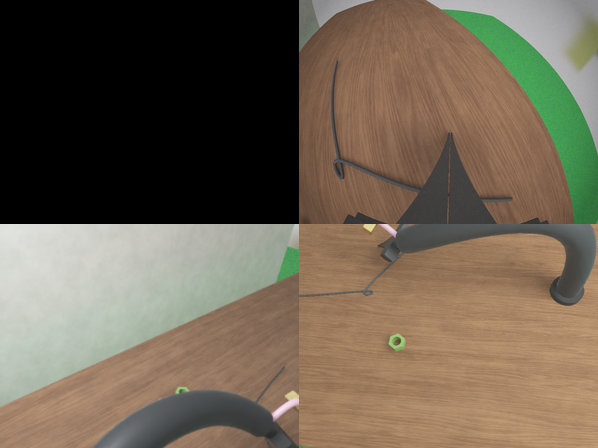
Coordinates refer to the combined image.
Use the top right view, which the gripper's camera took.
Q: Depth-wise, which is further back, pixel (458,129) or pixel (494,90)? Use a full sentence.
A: Depth comparison of pixel (458,129) and pixel (494,90): the farther is pixel (494,90).
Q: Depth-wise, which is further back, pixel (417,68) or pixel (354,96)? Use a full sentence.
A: Depth comparison of pixel (417,68) and pixel (354,96): the farther is pixel (417,68).
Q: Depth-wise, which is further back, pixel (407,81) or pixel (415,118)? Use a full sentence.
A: Depth comparison of pixel (407,81) and pixel (415,118): the farther is pixel (407,81).
